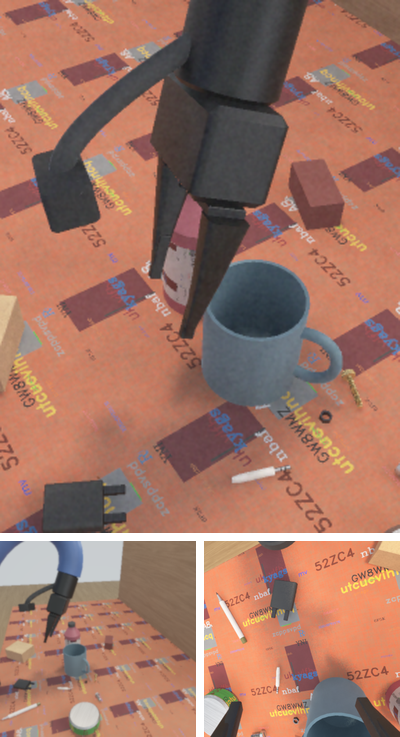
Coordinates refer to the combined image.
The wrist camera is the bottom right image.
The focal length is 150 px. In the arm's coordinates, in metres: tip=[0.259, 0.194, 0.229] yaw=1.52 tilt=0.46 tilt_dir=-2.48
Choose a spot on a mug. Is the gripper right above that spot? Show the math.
Mug: pixel (335, 703)
Going straight down, the gripper lands at: (316, 651)
Error right in the picture ≈ 0.025 m
Error up in the picture ≈ -0.041 m
Picture right, in the arm's axes = (cos(yaw), sin(yaw)) = (cos(1.52), sin(1.52)) = (0.051, 0.999)
Picture up, in the arm's axes = (-sin(yaw), cos(yaw)) = (-0.999, 0.051)
Move = error right · picture right + error up · picture up = 0.025 · (0.051, 0.999) + (-0.041) · (-0.999, 0.051) = (0.042, 0.023) m
New position = tip + move = (0.259, 0.194) + (0.042, 0.023) = (0.301, 0.217) m
Length of the move = √(0.042² + 0.023²) = 0.048 m
Lined up (within 0.02 m)? 0.048 ≥ 0.02, so no
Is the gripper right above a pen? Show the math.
Pen: pixel (232, 620)
Going straight down, the gripper lands at: (316, 651)
Error right in the picture ≈ -0.150 m
Error up in the picture ≈ 0.055 m
Picture right, in the arm's axes = (cos(yaw), sin(yaw)) = (cos(1.52), sin(1.52)) = (0.051, 0.999)
Picture up, in the arm's axes = (-sin(yaw), cos(yaw)) = (-0.999, 0.051)
Move = error right · picture right + error up · picture up = -0.150 · (0.051, 0.999) + 0.055 · (-0.999, 0.051) = (-0.063, -0.147) m
New position = tip + move = (0.259, 0.194) + (-0.063, -0.147) = (0.196, 0.047) m
Length of the move = √((-0.063)² + (-0.147)²) = 0.160 m
Lined up (within 0.02 m)? 0.160 ≥ 0.02, so no
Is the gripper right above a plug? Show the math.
Plug: pixel (277, 679)
Going straight down, the gripper lands at: (316, 651)
Error right in the picture ≈ -0.067 m
Error up in the picture ≈ -0.049 m
Picture right, in the arm's axes = (cos(yaw), sin(yaw)) = (cos(1.52), sin(1.52)) = (0.051, 0.999)
Picture up, in the arm's axes = (-sin(yaw), cos(yaw)) = (-0.999, 0.051)
Move = error right · picture right + error up · picture up = -0.067 · (0.051, 0.999) + (-0.049) · (-0.999, 0.051) = (0.046, -0.069) m
New position = tip + move = (0.259, 0.194) + (0.046, -0.069) = (0.305, 0.125) m
Length of the move = √(0.046² + (-0.069)²) = 0.083 m
Lined up (within 0.02 m)? 0.083 ≥ 0.02, so no
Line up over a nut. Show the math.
Nut: pixel (294, 721)
Going straight down, the gripper lands at: (316, 651)
Error right in the picture ≈ -0.039 m
Error up in the picture ≈ -0.126 m
Picture right, in the arm's axes = (cos(yaw), sin(yaw)) = (cos(1.52), sin(1.52)) = (0.051, 0.999)
Picture up, in the arm's axes = (-sin(yaw), cos(yaw)) = (-0.999, 0.051)
Move = error right · picture right + error up · picture up = -0.039 · (0.051, 0.999) + (-0.126) · (-0.999, 0.051) = (0.124, -0.045) m
New position = tip + move = (0.259, 0.194) + (0.124, -0.045) = (0.383, 0.149) m
Length of the move = √(0.124² + (-0.045)²) = 0.132 m
Lined up before the move (within 0.02 m)? 0.132 ≥ 0.02, so no
